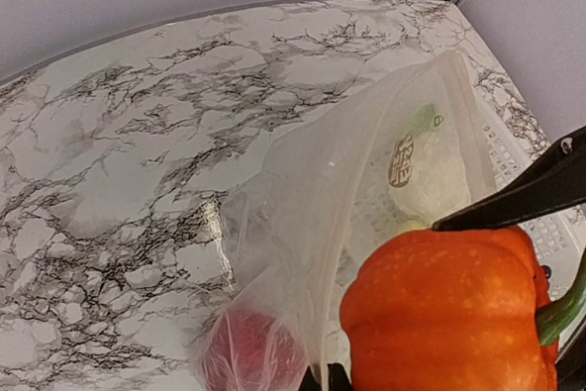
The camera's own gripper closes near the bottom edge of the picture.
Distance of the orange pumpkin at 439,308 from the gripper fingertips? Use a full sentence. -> Distance from the claw tips to the orange pumpkin at 439,308 is estimated at 4.6 cm.
